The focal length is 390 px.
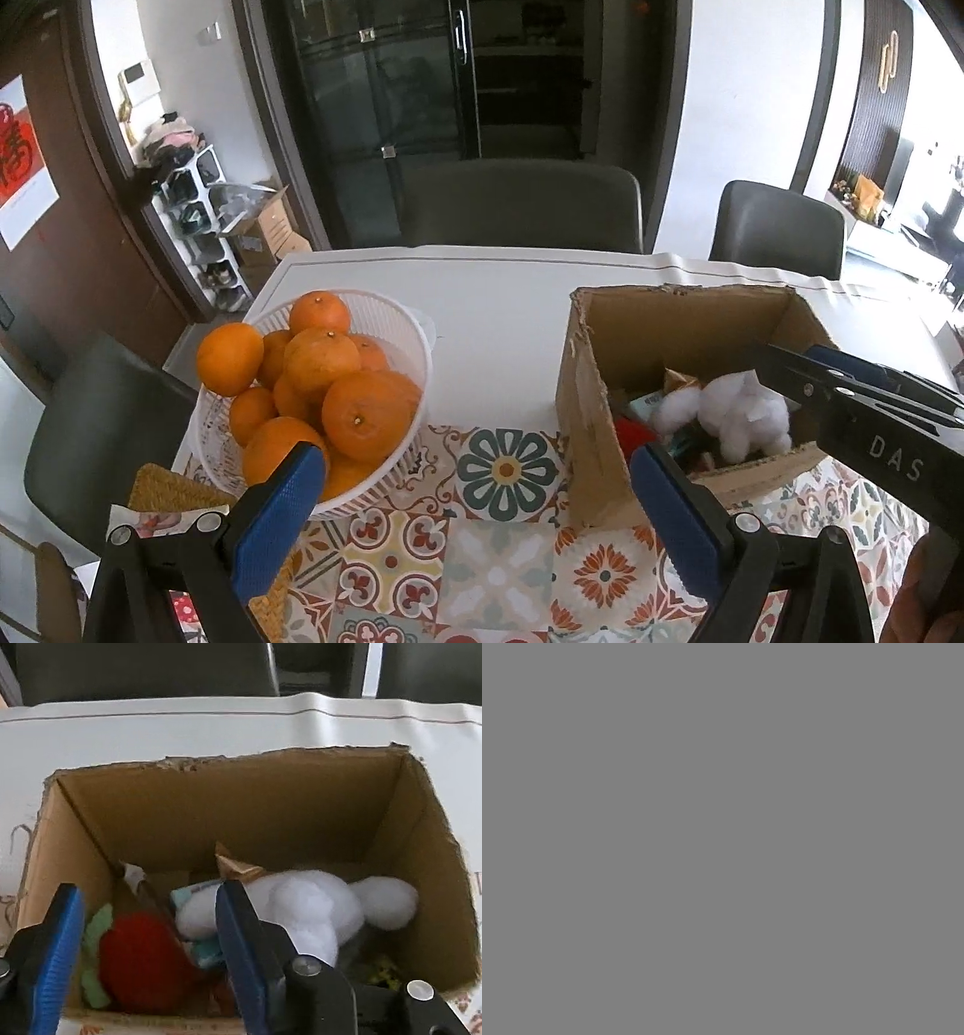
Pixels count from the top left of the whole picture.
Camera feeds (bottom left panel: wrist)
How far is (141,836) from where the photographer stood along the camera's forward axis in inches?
11.44

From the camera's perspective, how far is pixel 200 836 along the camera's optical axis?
29.4 cm

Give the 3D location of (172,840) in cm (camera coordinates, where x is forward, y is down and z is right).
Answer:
(29.6, 0.1, -5.1)

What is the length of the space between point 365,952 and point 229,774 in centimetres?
15.2

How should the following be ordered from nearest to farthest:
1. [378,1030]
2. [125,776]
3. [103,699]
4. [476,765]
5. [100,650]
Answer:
[378,1030] < [125,776] < [476,765] < [100,650] < [103,699]

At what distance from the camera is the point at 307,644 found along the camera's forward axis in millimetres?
1517

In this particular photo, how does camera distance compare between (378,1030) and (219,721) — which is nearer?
(378,1030)

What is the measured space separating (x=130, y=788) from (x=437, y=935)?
21.1 centimetres

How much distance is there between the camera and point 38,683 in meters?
0.488

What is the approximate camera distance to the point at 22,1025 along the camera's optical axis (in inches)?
2.57

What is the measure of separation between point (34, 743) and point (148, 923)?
0.345 meters

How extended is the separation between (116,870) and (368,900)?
8.38 inches

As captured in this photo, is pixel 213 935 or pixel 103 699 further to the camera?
pixel 103 699

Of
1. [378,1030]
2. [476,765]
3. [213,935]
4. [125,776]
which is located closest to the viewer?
[378,1030]

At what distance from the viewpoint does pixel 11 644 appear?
1.322 m

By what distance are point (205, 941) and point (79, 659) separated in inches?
16.67

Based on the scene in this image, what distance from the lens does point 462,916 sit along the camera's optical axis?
181 millimetres

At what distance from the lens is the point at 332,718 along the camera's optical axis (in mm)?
462

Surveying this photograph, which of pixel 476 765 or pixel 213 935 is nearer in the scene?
pixel 213 935

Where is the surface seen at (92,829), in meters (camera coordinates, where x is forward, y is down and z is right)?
(0.279, -0.006, -0.109)

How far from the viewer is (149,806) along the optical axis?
0.852 ft

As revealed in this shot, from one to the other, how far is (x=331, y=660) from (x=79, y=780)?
5.269 ft

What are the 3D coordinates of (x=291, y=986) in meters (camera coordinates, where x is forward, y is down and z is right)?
(0.081, 0.032, 0.012)
